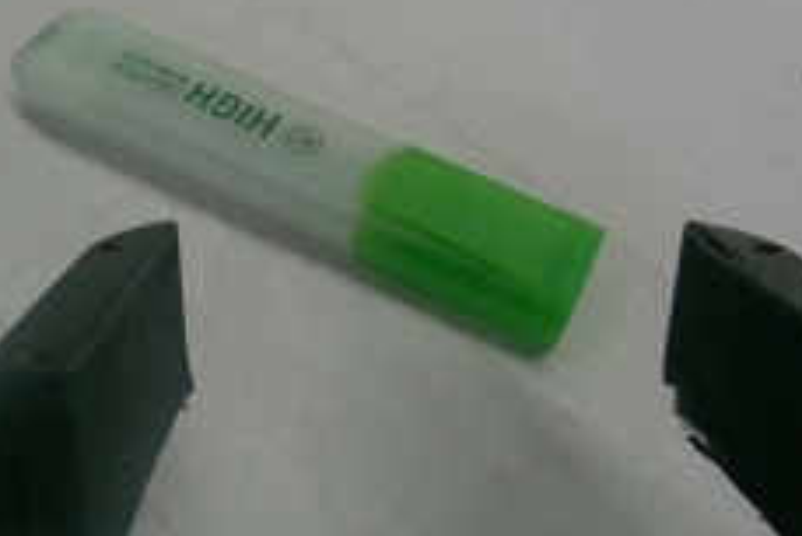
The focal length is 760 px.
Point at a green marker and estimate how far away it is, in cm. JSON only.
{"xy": [429, 222], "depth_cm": 13.2}
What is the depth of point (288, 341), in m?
0.135
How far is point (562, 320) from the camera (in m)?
0.127
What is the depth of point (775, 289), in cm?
7.9
